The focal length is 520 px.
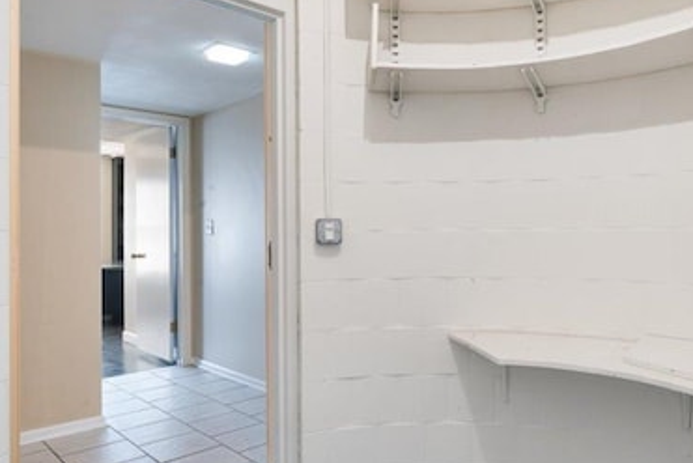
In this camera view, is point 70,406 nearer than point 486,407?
No

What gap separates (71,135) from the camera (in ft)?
11.3

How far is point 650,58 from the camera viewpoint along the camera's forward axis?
5.44 ft

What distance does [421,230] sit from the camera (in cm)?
218

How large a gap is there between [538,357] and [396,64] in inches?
47.4

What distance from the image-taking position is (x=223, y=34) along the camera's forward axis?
2.98 meters

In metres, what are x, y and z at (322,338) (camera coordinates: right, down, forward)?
(-0.08, 0.44, 2.19)

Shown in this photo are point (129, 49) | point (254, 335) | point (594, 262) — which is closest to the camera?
point (594, 262)

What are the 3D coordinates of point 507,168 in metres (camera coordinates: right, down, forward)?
(0.68, -0.26, 2.10)

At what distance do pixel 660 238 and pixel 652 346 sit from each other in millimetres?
402

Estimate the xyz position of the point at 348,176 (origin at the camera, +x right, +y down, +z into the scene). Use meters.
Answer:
(0.03, -0.23, 2.20)

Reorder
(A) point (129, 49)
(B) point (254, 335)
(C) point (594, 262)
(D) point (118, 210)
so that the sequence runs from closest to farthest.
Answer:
(C) point (594, 262), (A) point (129, 49), (B) point (254, 335), (D) point (118, 210)

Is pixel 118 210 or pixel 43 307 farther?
pixel 118 210

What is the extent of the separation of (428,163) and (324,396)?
106 cm

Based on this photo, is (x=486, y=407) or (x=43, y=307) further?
(x=43, y=307)

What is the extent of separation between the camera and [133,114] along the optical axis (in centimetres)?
467

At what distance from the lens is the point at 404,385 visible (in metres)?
2.19

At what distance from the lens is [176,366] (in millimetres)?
4948

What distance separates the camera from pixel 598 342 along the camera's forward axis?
1.82m

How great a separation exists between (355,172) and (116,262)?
7.04 metres

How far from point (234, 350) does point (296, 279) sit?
95.0 inches

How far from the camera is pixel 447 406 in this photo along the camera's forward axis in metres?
2.17

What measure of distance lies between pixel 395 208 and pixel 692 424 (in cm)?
139
